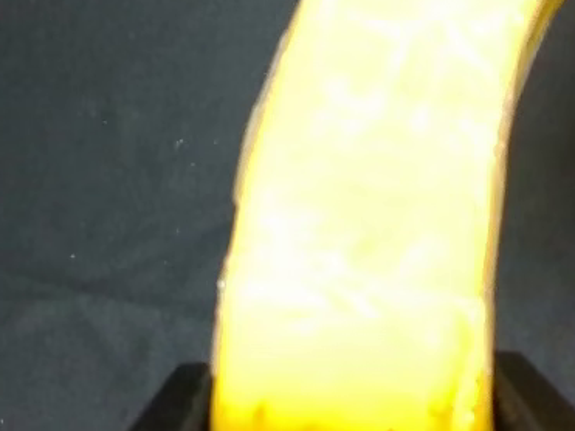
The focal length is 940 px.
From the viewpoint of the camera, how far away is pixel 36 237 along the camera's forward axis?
365 millimetres

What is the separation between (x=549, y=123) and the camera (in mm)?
348

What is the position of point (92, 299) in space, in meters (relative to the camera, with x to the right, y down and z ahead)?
(-0.073, 0.032, 0.357)

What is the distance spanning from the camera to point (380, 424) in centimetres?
8.9

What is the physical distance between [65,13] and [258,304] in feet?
1.040

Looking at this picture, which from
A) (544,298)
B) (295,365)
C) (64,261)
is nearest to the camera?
(295,365)

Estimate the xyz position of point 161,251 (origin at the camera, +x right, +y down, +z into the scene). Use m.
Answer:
(-0.048, 0.014, 0.357)

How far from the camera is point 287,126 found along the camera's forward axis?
98 mm

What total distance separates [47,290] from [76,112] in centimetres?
7.1

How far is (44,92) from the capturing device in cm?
37.7

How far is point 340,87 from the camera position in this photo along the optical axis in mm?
98

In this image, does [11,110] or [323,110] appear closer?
[323,110]

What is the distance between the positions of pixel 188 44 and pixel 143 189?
62 millimetres

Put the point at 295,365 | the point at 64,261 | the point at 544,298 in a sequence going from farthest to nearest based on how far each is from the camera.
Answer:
the point at 64,261
the point at 544,298
the point at 295,365

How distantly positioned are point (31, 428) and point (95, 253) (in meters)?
0.067

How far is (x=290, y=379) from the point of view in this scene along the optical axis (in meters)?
0.091

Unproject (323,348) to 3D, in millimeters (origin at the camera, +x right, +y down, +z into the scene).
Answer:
(3, 13, 91)

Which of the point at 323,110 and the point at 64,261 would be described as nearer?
the point at 323,110

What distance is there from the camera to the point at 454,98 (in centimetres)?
9.7

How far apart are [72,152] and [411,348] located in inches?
11.75

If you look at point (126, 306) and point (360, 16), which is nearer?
point (360, 16)

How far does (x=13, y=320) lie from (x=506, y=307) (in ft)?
0.599

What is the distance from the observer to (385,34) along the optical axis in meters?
0.099
